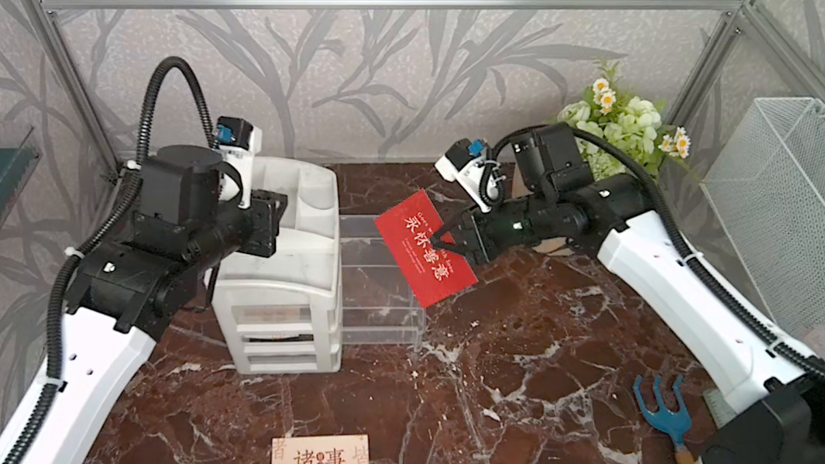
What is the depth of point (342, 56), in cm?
107.9
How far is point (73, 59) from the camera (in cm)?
105.2
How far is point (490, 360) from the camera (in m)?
0.944
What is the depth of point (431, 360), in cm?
95.0
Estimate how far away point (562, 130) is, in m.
0.616
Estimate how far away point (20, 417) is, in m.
0.413
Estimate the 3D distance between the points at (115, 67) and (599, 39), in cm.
91.1
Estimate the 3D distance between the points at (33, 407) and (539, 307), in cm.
81.5
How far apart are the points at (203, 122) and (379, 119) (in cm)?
65.9
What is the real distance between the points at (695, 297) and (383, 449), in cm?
52.7
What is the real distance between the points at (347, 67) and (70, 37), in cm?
50.5
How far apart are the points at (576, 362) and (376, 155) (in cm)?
59.4
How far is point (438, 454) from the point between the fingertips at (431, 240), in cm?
33.2
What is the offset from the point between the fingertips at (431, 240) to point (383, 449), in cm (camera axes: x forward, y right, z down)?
8.1, -6.1, 31.7
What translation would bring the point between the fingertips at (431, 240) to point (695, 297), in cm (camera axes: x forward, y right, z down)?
-28.5, 19.0, 3.4
